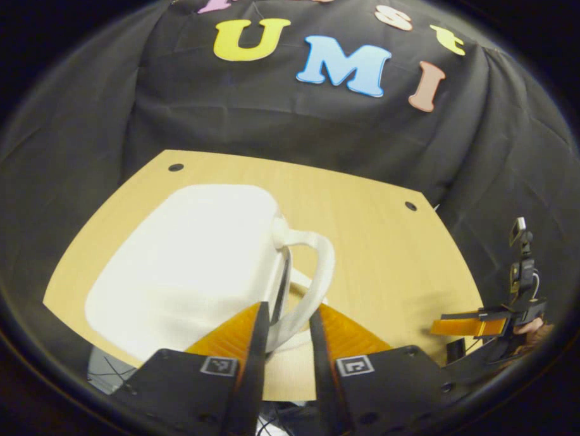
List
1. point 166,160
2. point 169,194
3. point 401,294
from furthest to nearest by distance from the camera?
point 166,160 → point 169,194 → point 401,294

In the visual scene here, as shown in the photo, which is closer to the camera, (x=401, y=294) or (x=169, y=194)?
(x=401, y=294)

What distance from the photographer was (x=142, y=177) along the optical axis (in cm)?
64.7

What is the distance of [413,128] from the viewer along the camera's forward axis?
0.82 m

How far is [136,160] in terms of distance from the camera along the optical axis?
1.00 metres

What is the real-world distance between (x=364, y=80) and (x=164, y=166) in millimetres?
1031

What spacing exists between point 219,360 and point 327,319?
0.08 meters

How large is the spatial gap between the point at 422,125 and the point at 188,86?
49.69 inches

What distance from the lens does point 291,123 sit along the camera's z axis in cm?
87.6

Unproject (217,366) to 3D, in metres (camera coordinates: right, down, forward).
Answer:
(-0.033, 0.076, 0.064)

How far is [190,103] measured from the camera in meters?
0.82

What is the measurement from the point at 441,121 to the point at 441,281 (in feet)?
3.09

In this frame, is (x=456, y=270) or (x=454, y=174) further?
(x=454, y=174)

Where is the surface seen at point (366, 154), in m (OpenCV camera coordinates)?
(0.388, -0.362, 0.930)

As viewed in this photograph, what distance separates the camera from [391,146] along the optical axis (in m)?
0.89

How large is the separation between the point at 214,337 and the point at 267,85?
3.430ft

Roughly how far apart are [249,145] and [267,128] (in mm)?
133

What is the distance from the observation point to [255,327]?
109mm

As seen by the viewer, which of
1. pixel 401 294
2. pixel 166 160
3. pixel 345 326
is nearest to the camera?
pixel 345 326

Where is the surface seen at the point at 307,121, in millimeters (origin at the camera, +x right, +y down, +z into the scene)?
(82, -519, 866)

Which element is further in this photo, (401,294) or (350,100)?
(350,100)

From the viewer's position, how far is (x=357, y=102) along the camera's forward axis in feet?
2.59

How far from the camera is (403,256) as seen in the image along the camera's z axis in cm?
57.5
